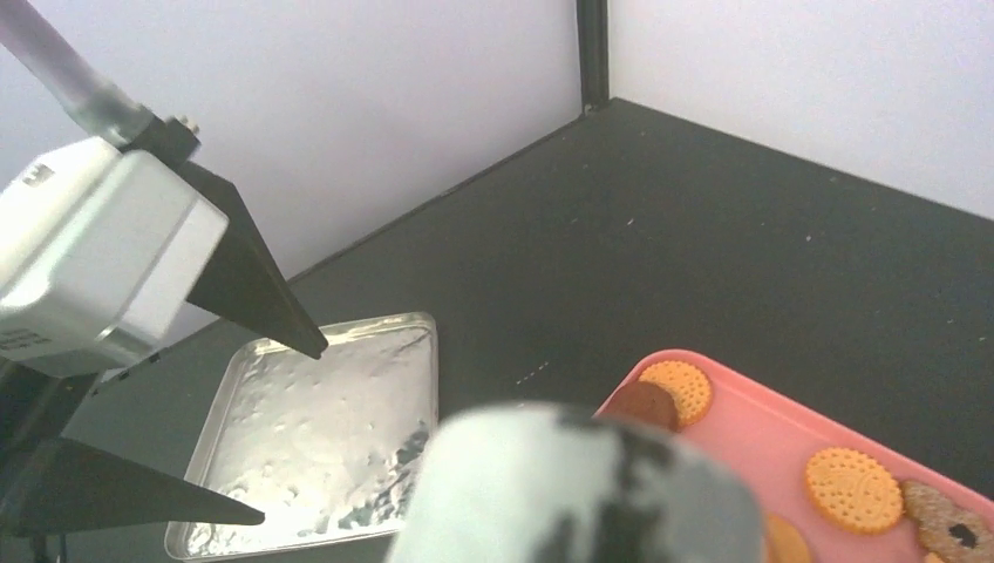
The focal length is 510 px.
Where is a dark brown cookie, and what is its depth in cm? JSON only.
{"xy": [644, 404], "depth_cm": 32.4}
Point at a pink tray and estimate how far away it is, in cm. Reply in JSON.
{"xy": [761, 433], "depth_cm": 32.1}
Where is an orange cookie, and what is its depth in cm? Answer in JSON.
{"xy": [853, 492], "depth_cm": 27.8}
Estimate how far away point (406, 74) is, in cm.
56.3
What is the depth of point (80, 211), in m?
0.10
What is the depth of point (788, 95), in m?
0.53
